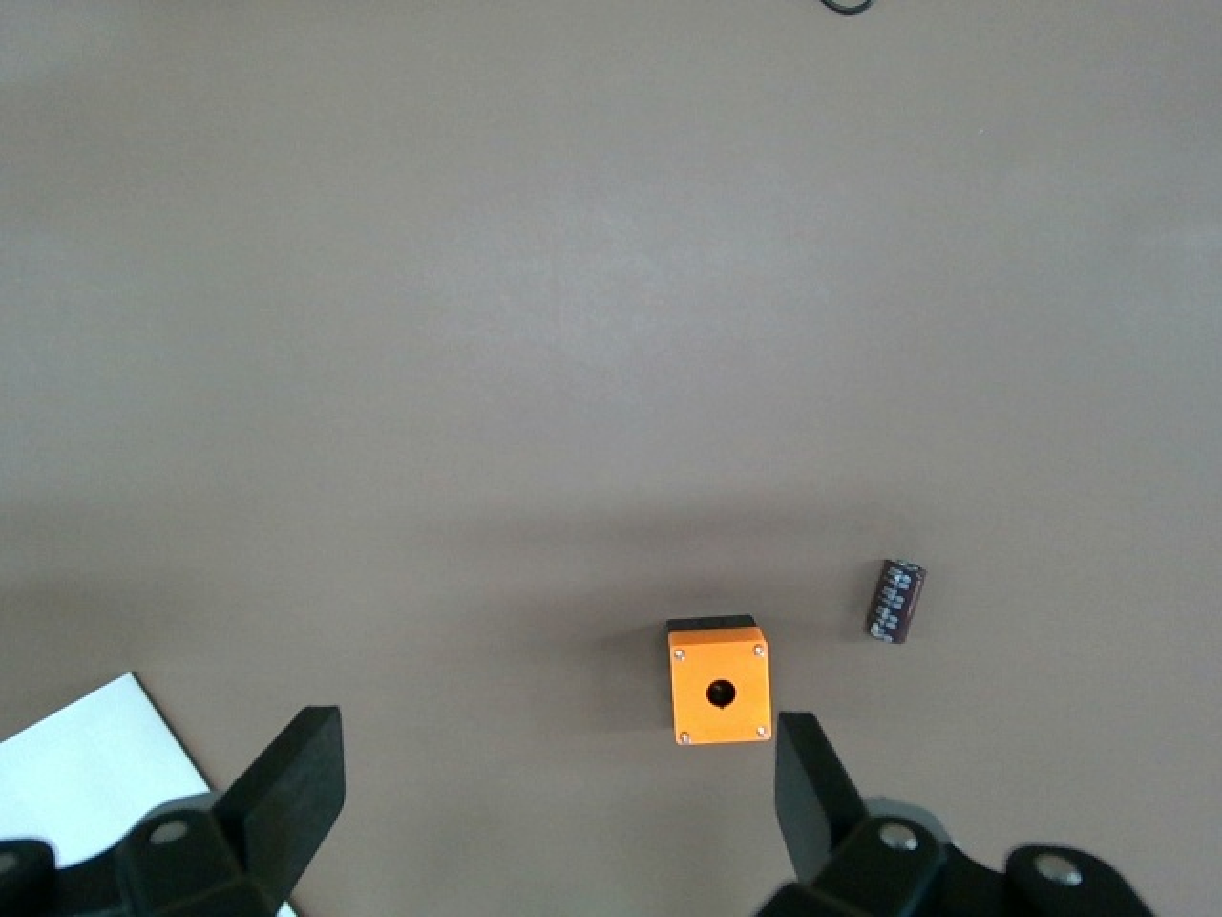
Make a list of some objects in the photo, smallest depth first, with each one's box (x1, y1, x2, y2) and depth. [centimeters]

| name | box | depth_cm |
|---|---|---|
| white sheet | [0, 674, 210, 867] | 53.3 |
| orange box | [666, 615, 771, 745] | 54.8 |
| black cylindrical capacitor | [867, 560, 926, 644] | 57.7 |

